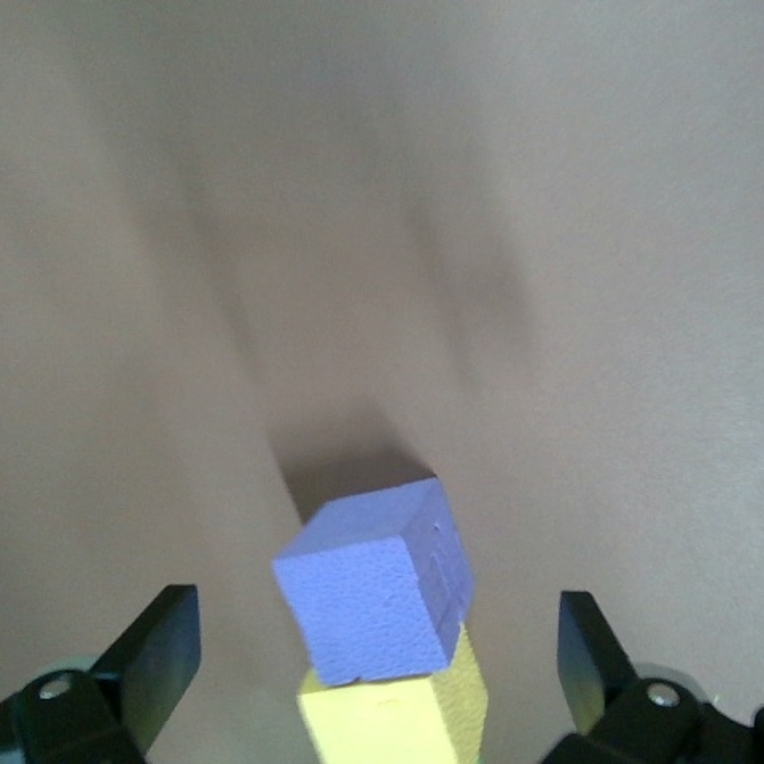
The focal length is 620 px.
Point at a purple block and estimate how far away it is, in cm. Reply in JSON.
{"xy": [376, 581], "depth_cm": 23.0}
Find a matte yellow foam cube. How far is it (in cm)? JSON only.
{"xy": [416, 720], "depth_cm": 24.3}
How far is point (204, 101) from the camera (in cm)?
26.5
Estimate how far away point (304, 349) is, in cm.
28.2
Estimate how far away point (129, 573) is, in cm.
33.6
